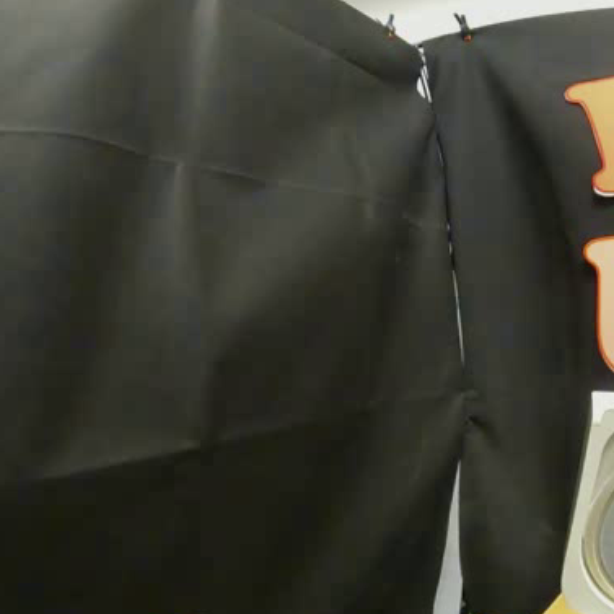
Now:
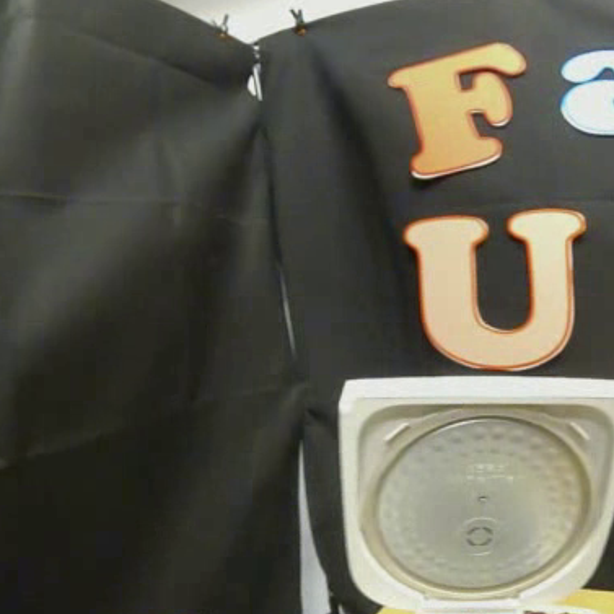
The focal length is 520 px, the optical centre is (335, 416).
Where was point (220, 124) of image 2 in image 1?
[398, 123]
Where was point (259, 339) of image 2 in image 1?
[435, 343]
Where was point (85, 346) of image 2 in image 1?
[280, 333]
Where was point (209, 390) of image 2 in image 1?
[388, 389]
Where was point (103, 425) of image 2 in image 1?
[289, 416]
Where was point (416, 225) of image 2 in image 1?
[596, 243]
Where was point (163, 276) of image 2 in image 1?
[355, 270]
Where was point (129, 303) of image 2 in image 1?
[323, 295]
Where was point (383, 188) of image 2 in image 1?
[561, 202]
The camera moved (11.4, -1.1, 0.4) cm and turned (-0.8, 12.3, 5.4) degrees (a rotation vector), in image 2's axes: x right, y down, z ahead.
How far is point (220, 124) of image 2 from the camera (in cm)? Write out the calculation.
Match in image 1: (398, 123)
Lens distortion: too large to triangulate
Depth ≈ 91.3 cm
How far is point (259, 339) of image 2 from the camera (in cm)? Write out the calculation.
Match in image 1: (435, 343)
Lens distortion: too large to triangulate
Depth ≈ 102.0 cm
